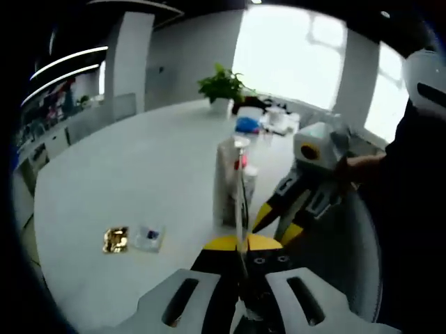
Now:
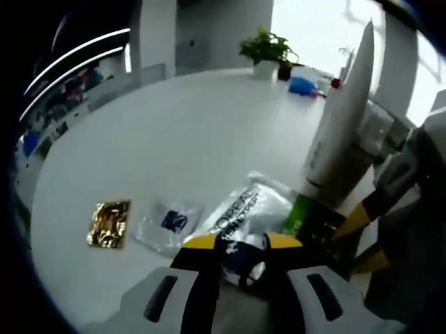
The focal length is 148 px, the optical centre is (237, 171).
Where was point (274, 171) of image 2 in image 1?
[203, 208]
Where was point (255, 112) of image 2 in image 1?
[200, 161]
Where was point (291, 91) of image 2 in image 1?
[237, 130]
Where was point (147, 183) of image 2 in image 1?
[135, 216]
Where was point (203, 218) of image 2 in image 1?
[166, 233]
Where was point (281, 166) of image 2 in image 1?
[207, 204]
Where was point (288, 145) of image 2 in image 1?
hidden
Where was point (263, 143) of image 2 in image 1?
[199, 189]
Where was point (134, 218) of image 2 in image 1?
[131, 235]
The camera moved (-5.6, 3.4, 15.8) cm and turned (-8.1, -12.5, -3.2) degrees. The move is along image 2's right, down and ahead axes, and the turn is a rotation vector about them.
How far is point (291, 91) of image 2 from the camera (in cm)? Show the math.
Same point in image 1: (237, 130)
Lens distortion: too large to triangulate
Estimated depth: about 53.7 cm
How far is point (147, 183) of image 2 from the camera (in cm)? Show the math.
Same point in image 1: (135, 216)
Lens distortion: too large to triangulate
Estimated depth: about 16.5 cm
